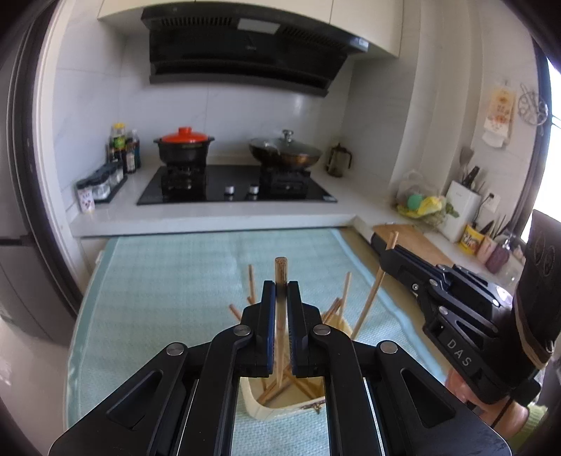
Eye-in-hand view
So which is further, the surface at (x=156, y=174) or the surface at (x=115, y=183)?
The farther one is the surface at (x=156, y=174).
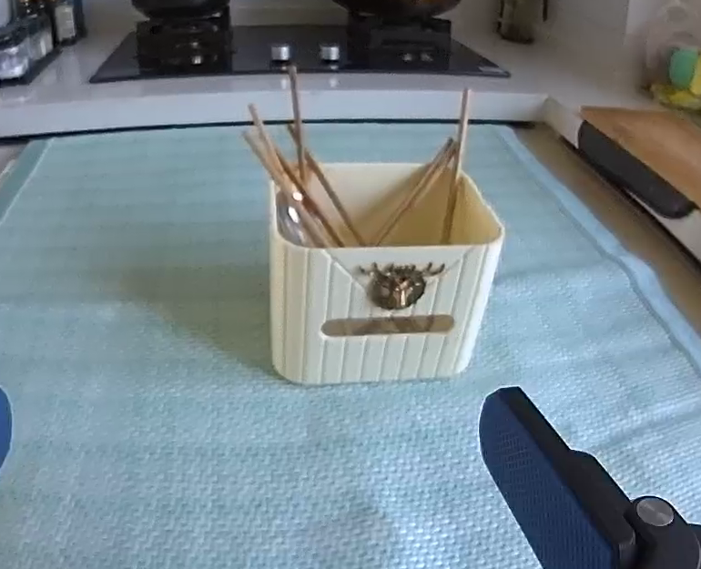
So which is further, the surface at (x=375, y=48) or the surface at (x=216, y=407)?
The farther one is the surface at (x=375, y=48).
